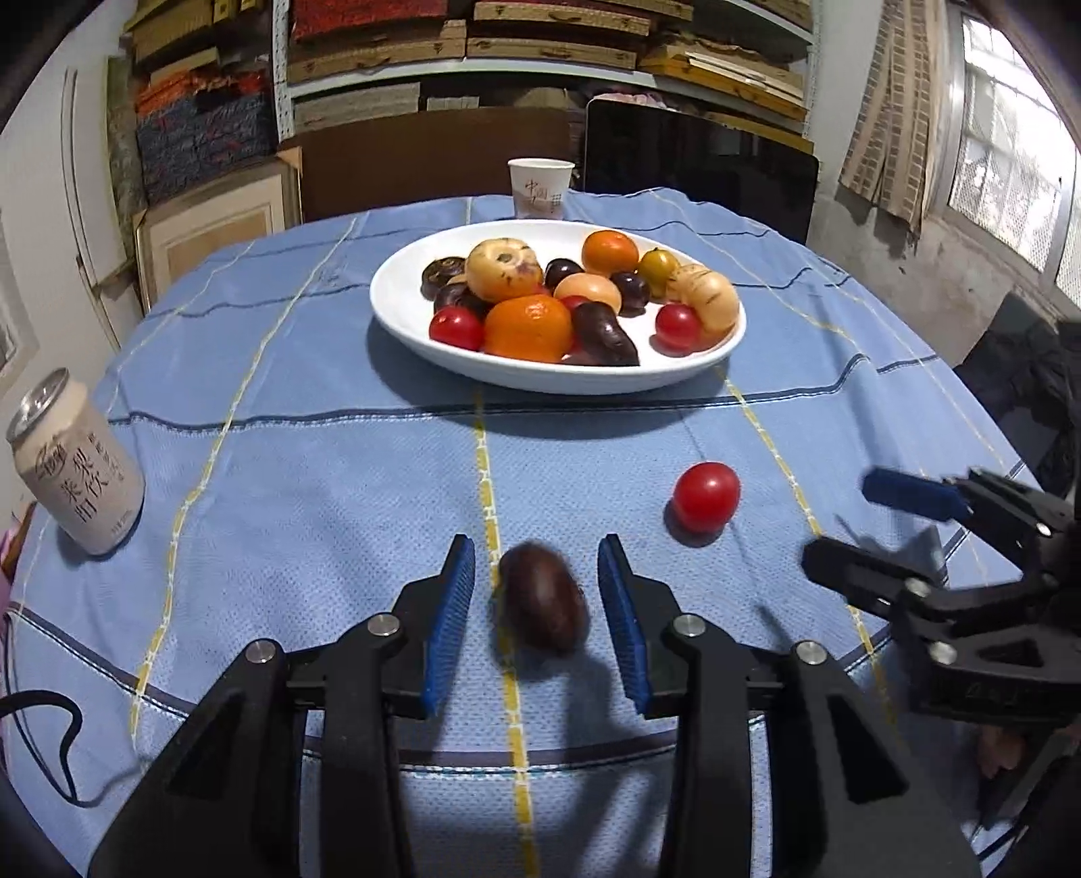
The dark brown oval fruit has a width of 2.5 cm.
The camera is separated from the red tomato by 15.6 cm.
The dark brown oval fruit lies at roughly 11.6 cm from the camera.
